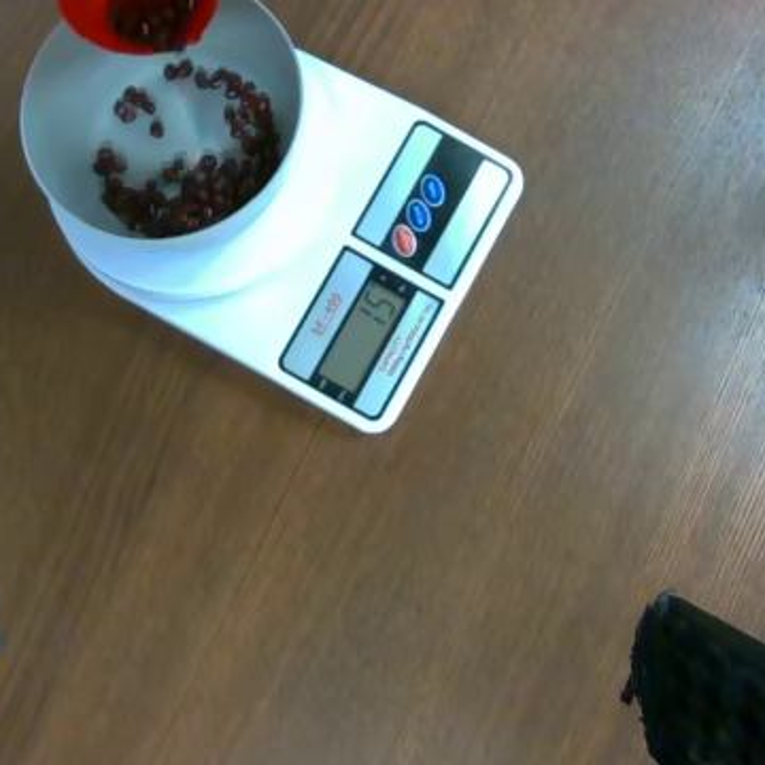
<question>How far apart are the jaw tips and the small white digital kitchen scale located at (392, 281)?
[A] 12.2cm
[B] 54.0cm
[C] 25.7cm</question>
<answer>[C] 25.7cm</answer>
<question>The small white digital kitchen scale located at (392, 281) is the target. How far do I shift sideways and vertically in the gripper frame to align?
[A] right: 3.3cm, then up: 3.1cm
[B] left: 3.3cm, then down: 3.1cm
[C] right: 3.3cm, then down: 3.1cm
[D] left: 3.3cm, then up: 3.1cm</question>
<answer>[C] right: 3.3cm, then down: 3.1cm</answer>
